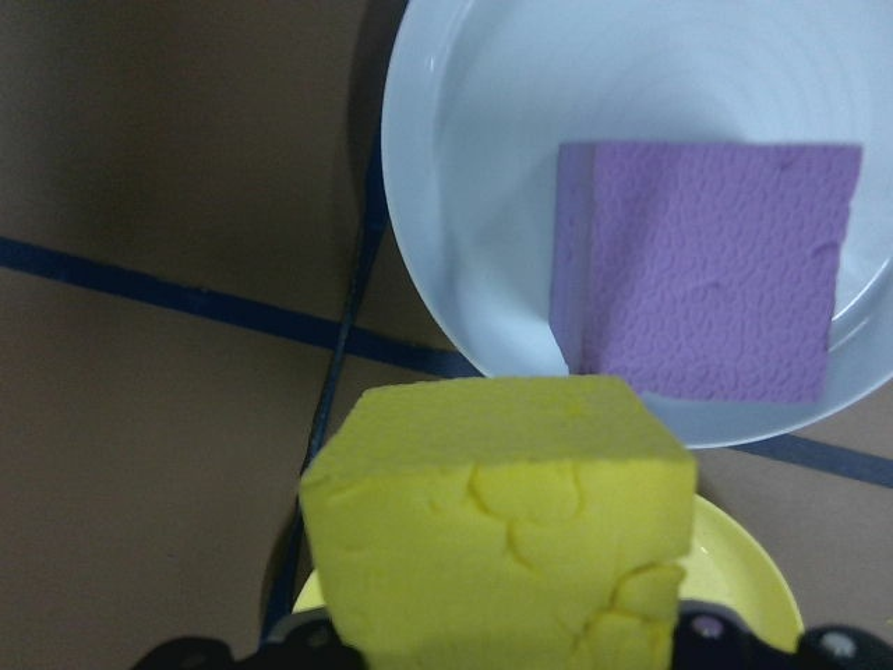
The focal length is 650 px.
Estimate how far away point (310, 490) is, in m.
0.101
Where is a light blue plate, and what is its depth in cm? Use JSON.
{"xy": [475, 169], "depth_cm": 21.2}
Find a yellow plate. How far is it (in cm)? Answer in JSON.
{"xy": [738, 586], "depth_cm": 25.0}
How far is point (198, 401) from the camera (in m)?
0.240
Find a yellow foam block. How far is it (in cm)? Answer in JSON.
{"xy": [504, 515], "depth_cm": 10.1}
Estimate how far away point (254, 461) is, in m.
0.245
